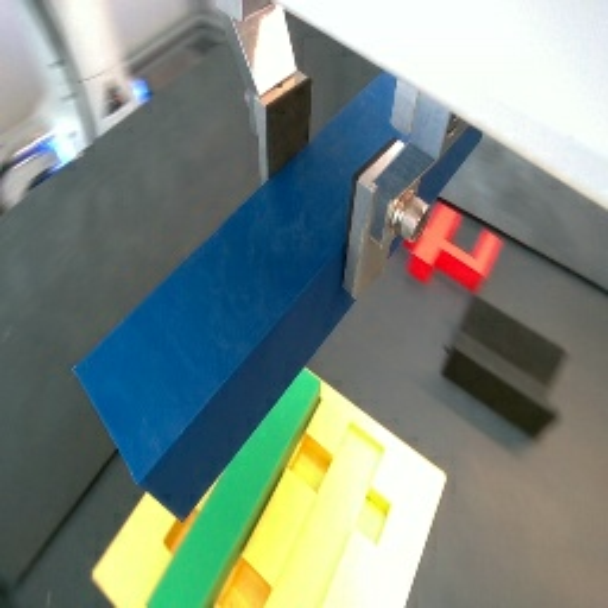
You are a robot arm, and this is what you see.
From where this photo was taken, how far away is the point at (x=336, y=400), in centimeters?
Roughly 39.0 cm.

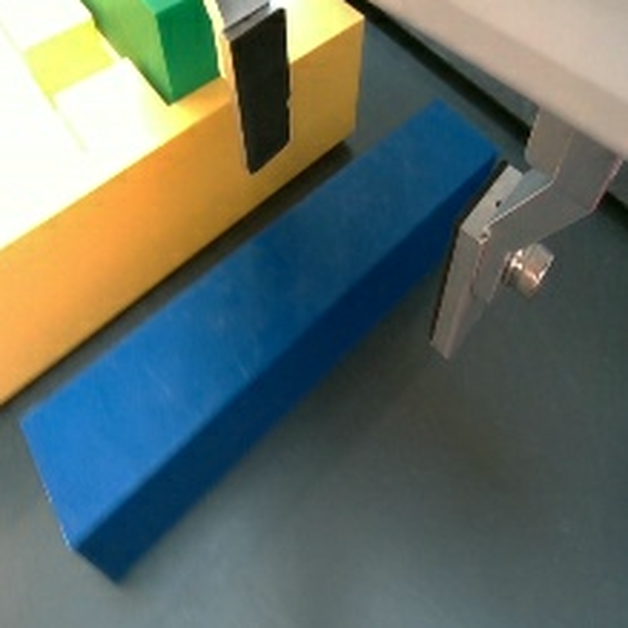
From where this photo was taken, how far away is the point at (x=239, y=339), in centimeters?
Roughly 15.2 cm.

